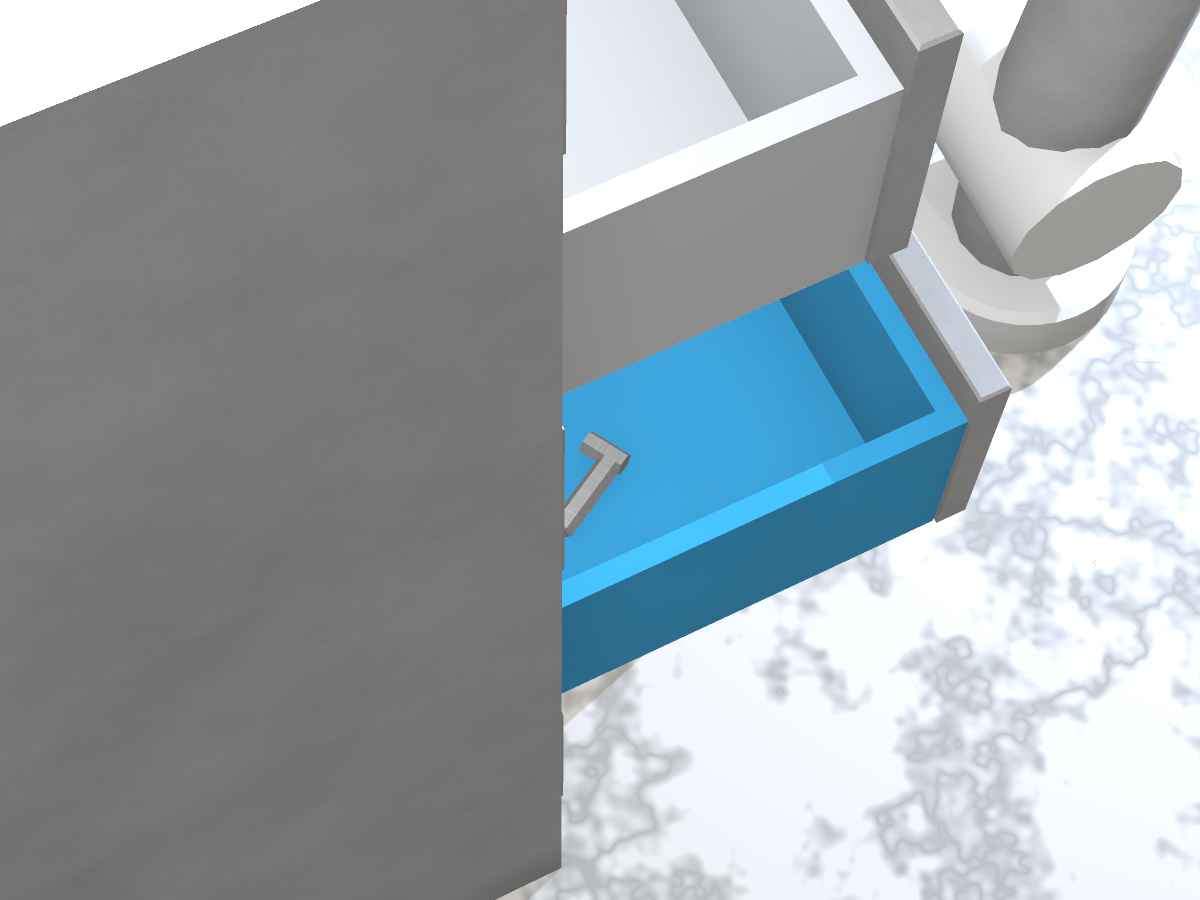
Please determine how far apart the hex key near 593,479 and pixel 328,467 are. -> 329 mm.
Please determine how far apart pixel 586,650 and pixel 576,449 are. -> 93 mm.
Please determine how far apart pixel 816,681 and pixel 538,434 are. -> 432 mm.
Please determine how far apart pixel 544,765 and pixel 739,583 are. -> 91 mm.
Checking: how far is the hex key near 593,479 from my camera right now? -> 863 mm.
